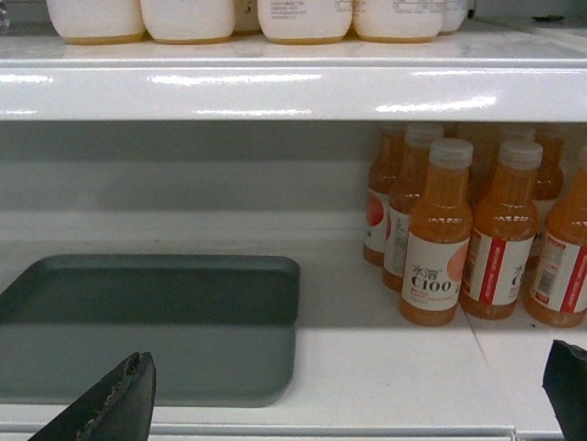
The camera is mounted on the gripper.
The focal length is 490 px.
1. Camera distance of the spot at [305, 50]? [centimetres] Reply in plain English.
Depth: 29.4 centimeters.
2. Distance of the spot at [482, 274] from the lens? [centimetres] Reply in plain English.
Estimated at 51.1 centimeters.
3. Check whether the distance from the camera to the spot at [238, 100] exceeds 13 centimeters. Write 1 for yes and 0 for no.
1
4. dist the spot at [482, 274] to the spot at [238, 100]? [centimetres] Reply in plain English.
Just about 35.9 centimeters.
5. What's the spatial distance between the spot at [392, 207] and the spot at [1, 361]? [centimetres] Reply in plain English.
They're about 43.2 centimeters apart.
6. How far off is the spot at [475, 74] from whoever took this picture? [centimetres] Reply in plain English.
It's 25.6 centimeters away.
